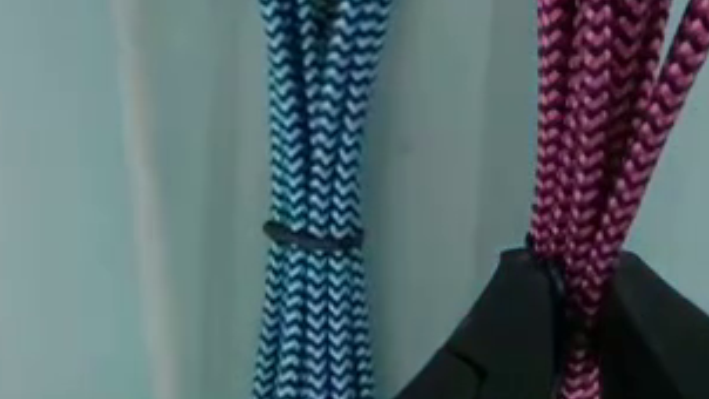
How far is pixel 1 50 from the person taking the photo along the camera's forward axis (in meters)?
0.133

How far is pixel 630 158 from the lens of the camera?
3.37 inches

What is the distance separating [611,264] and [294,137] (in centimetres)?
5.7

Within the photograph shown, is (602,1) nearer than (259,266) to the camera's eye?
Yes

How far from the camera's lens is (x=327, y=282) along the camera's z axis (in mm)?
131

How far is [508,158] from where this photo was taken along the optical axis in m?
0.129

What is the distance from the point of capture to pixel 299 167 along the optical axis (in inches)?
5.03

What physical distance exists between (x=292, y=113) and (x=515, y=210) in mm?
41

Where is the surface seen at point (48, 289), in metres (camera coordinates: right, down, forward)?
(-0.050, 0.015, 0.140)

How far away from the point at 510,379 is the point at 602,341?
2.5cm

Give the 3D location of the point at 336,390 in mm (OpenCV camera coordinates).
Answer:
(-2, 32, 134)

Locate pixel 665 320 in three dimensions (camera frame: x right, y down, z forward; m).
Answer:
(0.033, 0.013, 0.078)

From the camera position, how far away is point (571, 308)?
9.2cm

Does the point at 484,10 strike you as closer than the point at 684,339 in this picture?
No

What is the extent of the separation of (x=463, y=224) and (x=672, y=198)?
0.038 m

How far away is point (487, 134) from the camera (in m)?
0.128

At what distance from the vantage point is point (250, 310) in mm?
137

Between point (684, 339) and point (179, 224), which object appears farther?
point (179, 224)

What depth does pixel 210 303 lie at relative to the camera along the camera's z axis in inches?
5.43

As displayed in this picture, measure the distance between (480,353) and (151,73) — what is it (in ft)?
0.266

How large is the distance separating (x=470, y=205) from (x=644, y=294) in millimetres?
49
